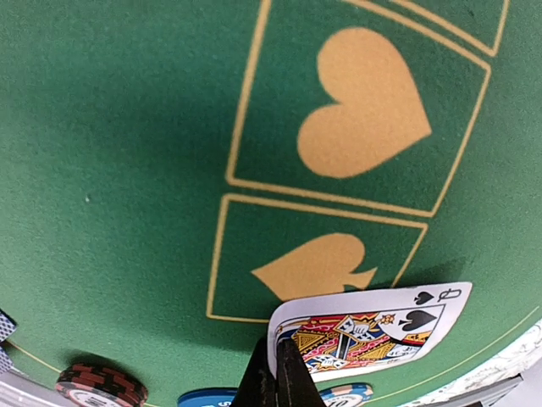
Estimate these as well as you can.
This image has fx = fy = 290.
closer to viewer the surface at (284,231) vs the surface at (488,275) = The surface at (284,231)
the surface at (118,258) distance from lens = 6.6 centimeters
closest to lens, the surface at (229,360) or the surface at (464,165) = The surface at (464,165)
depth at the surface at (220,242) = 6.7 centimeters
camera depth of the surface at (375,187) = 6.4 centimeters
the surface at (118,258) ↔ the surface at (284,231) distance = 4.3 centimeters
